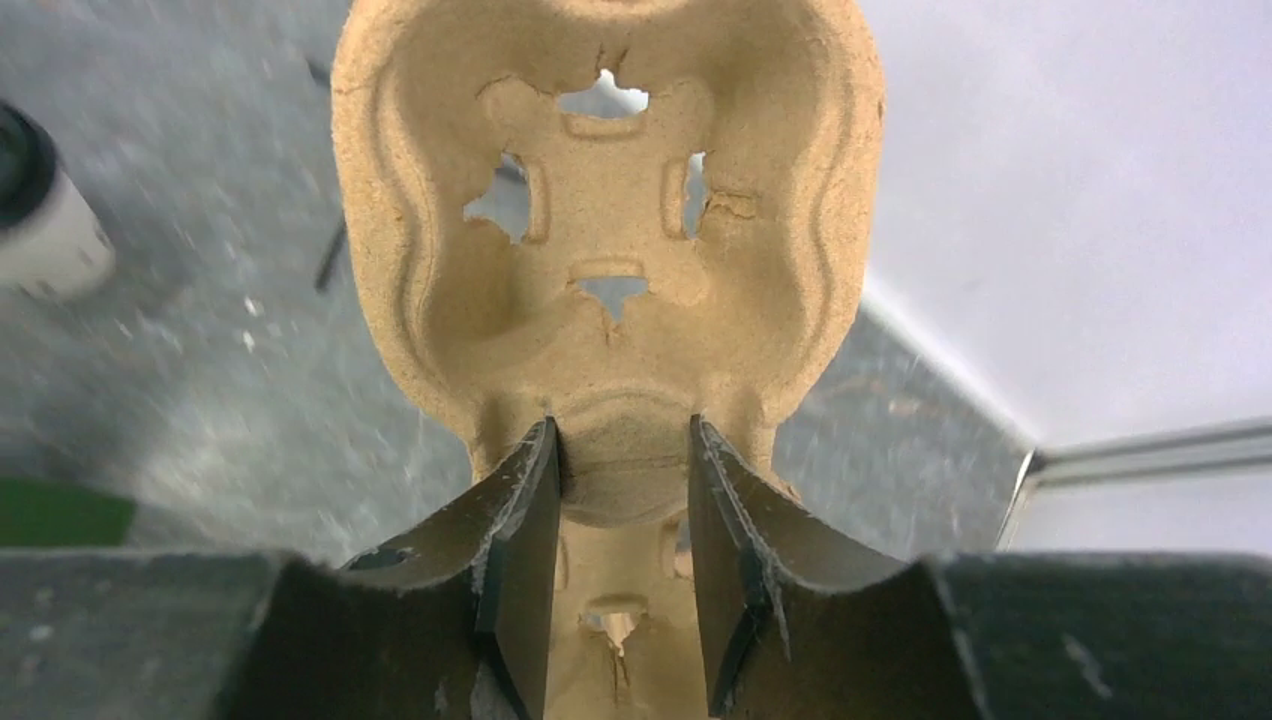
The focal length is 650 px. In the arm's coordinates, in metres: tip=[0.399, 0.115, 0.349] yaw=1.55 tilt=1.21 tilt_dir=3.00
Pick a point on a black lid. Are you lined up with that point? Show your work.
Black lid: at (29, 156)
Going straight down, the gripper lands at: (625, 435)
Offset right in the image: about -0.253 m
Offset up in the image: about 0.170 m
Image right, in the arm's axes = (cos(yaw), sin(yaw)) = (cos(1.55), sin(1.55)) = (0.021, 1.000)
Image up, in the arm's axes = (-sin(yaw), cos(yaw)) = (-1.000, 0.021)
Move = offset right * image right + offset up * image up = -0.253 * (0.021, 1.000) + 0.170 * (-1.000, 0.021) = (-0.175, -0.249) m
Target = tip + move = (0.399, 0.115) + (-0.175, -0.249) = (0.224, -0.134) m
Length of the move = sqrt((-0.175)^2 + (-0.249)^2) = 0.304 m
Lined up (within 0.02 m)? 0.304 >= 0.02, so no
